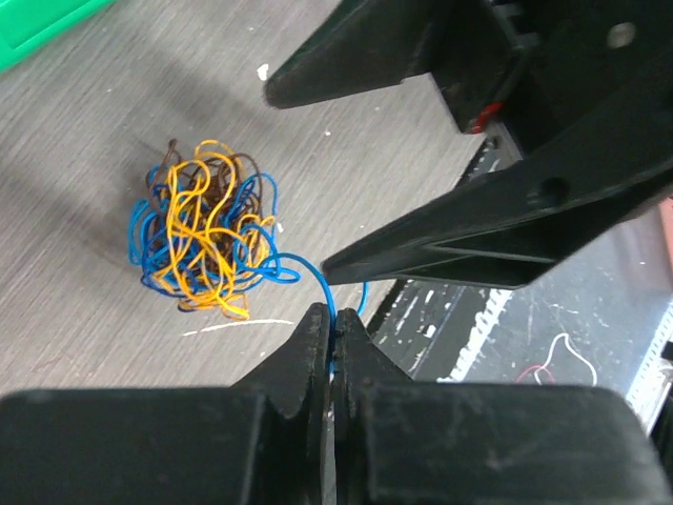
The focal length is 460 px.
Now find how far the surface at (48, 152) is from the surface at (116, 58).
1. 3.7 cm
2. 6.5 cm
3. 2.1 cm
2. 6.5 cm
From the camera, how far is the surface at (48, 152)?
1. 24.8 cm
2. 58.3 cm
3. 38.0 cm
1. 24.8 cm
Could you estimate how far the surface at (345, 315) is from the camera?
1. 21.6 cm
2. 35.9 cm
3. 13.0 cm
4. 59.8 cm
3. 13.0 cm
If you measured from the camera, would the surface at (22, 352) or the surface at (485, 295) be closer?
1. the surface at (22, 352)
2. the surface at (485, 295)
1. the surface at (22, 352)
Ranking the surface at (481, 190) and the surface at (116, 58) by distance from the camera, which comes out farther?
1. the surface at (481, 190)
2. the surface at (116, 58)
2. the surface at (116, 58)
